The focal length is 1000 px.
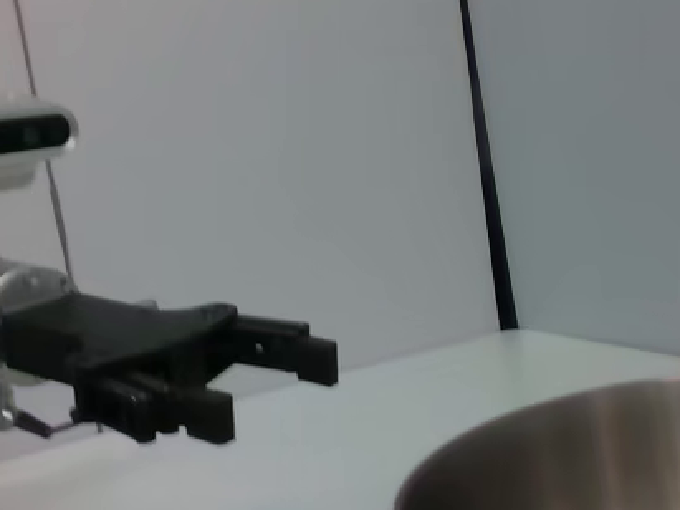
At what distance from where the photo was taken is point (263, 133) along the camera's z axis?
89.3cm

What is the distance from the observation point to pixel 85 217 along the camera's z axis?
838 mm

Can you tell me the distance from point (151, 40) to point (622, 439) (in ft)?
1.934

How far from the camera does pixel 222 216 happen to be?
88.2 centimetres

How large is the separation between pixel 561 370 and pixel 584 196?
0.153 metres

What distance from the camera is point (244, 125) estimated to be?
2.907 ft

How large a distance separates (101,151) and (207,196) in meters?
0.095

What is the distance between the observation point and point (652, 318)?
811 mm

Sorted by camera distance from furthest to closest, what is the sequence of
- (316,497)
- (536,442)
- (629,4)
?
(629,4) > (316,497) > (536,442)

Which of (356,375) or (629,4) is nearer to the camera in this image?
(629,4)

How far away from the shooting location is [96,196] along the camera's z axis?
840 millimetres

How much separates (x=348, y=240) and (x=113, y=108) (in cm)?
24.0

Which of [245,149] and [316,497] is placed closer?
[316,497]

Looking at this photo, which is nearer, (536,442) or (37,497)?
(536,442)

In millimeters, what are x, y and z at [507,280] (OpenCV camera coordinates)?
(169, 26, 1006)

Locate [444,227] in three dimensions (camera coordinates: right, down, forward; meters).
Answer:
(0.102, -0.027, 0.977)

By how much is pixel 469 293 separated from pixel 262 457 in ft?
1.166

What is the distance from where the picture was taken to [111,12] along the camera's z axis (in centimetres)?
83.7

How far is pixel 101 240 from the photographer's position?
84.3cm

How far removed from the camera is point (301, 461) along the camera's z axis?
0.684 meters

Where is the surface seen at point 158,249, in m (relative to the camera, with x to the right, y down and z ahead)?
(-0.155, -0.005, 0.862)

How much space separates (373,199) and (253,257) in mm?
129

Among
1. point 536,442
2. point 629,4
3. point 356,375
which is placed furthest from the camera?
point 356,375
